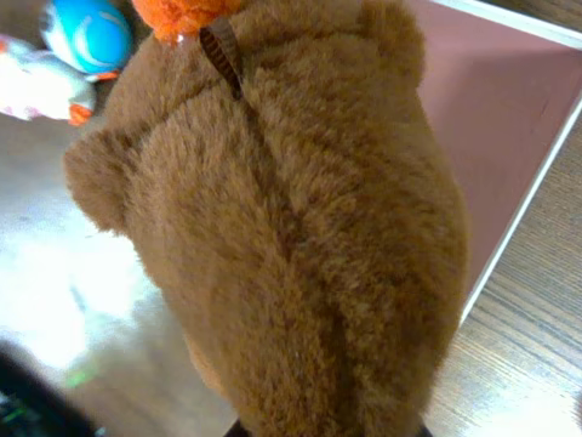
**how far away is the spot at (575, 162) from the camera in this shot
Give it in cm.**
That's 23.2 centimetres.

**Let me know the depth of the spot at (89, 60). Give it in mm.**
That's 317 millimetres.

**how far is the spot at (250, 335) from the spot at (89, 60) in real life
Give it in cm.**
Approximately 31.9 centimetres.

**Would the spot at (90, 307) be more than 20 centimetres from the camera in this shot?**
Yes

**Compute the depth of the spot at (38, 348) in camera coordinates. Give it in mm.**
458 millimetres, roughly.

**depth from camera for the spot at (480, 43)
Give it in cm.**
The camera is 24.5 centimetres from the spot at (480, 43).

